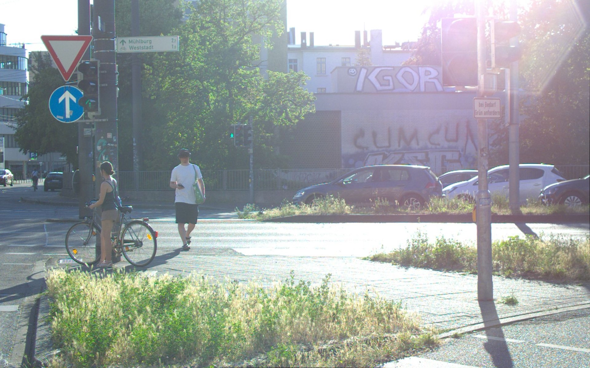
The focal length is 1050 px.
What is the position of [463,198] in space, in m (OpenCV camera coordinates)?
(4.29, 0.46, 26.54)

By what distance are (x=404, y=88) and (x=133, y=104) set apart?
14.0 meters

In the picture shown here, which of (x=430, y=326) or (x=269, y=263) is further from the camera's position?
(x=269, y=263)

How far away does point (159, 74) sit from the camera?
50602 mm

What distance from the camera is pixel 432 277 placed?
46.2ft

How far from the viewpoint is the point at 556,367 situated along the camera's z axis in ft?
26.4

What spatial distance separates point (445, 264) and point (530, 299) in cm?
363

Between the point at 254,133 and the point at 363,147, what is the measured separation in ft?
39.1

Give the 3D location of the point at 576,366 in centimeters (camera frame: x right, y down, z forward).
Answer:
(219, 143, 815)

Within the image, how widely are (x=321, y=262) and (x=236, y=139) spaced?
88.1 feet

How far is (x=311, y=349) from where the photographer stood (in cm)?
824

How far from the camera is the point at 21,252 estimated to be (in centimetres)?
1907

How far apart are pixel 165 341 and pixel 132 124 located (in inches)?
1735

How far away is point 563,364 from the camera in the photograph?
8244 mm

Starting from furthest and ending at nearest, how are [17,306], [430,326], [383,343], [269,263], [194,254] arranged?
[194,254], [269,263], [17,306], [430,326], [383,343]

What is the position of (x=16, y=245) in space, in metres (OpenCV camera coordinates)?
(-5.31, 1.24, 20.19)

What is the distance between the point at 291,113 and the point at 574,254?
37.2 meters

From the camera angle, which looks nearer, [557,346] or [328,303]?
[557,346]

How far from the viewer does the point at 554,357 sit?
854 cm

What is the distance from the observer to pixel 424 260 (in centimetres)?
1570

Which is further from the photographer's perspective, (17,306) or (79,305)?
(17,306)

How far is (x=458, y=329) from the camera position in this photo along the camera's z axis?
978 centimetres

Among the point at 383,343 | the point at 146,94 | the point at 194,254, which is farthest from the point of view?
the point at 146,94
